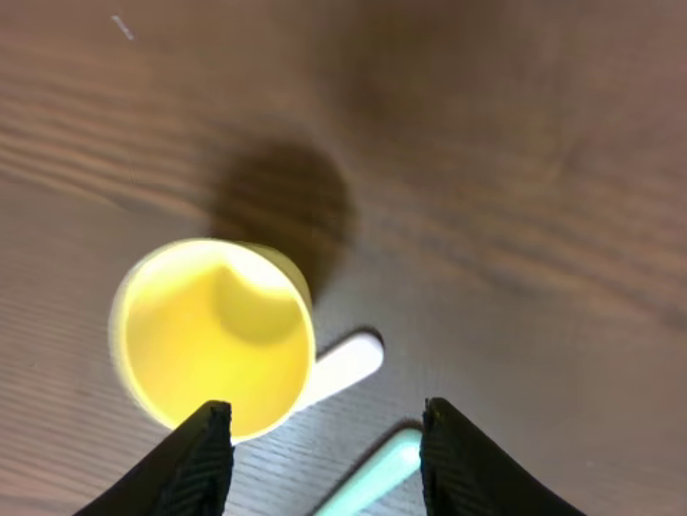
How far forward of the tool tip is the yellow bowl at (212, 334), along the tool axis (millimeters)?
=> Close to 129 mm.
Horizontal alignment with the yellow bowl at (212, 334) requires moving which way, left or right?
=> I'd say left.
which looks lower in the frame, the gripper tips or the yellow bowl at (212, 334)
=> In the frame, the gripper tips appear lower than the yellow bowl at (212, 334).
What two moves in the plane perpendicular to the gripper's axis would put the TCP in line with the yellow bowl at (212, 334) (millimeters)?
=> Move the gripper 53 mm left and 70 mm down.
